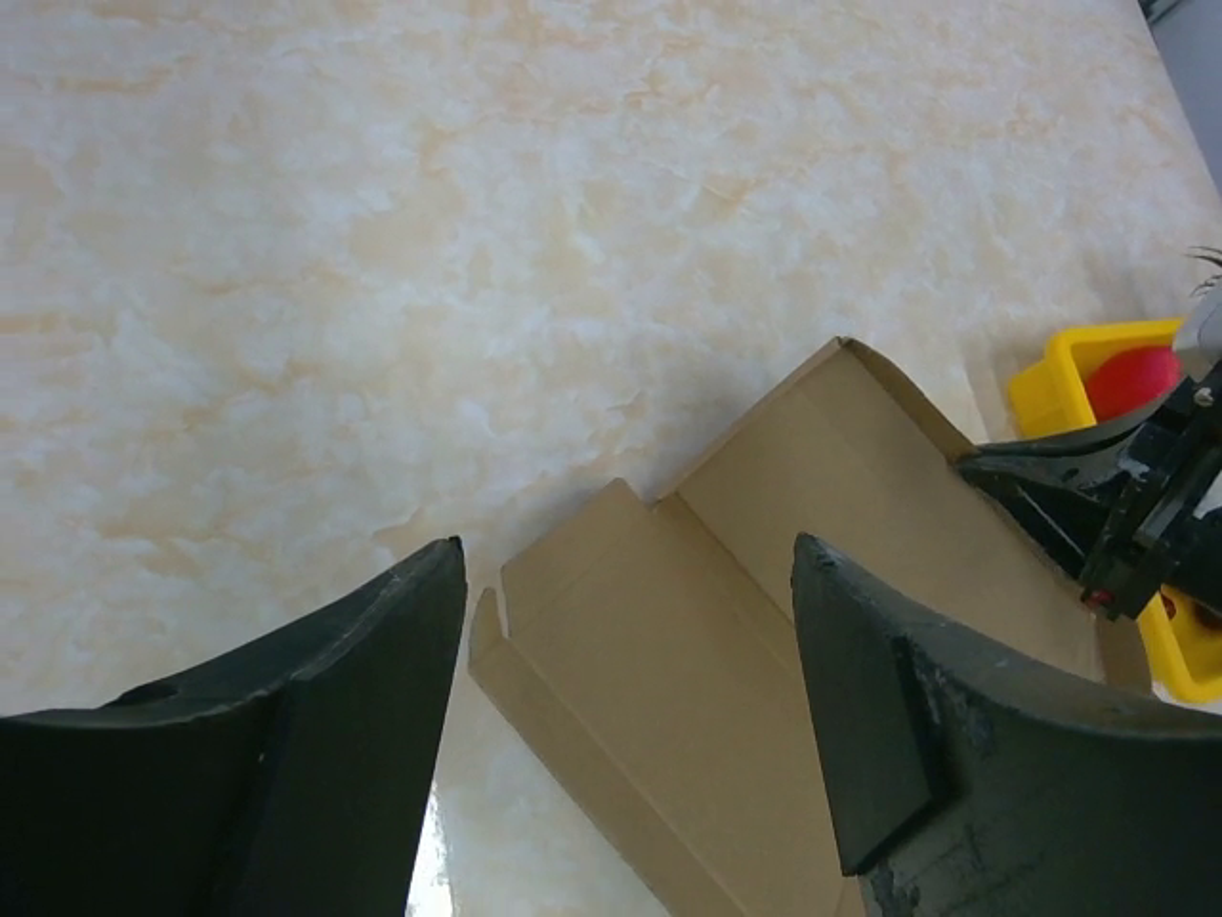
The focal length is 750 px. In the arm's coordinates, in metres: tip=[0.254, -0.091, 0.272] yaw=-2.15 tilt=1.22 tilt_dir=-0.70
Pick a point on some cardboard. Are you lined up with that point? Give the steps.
Cardboard: at (638, 650)
Where the gripper would land if it went straight down: (498, 637)
Error right in the picture ≈ 0.070 m
Error up in the picture ≈ -0.001 m
Picture right, in the arm's axes = (cos(yaw), sin(yaw)) = (cos(-2.15), sin(-2.15)) = (-0.547, -0.837)
Picture up, in the arm's axes = (-sin(yaw), cos(yaw)) = (0.837, -0.547)
Move = error right × picture right + error up × picture up = 0.070 × (-0.547, -0.837) + (-0.001) × (0.837, -0.547) = (-0.039, -0.058) m
Target = tip + move = (0.254, -0.091) + (-0.039, -0.058) = (0.215, -0.149) m
Length of the move = √((-0.039)² + (-0.058)²) = 0.070 m
Lined up (within 0.02 m)? 0.070 ≥ 0.02, so no
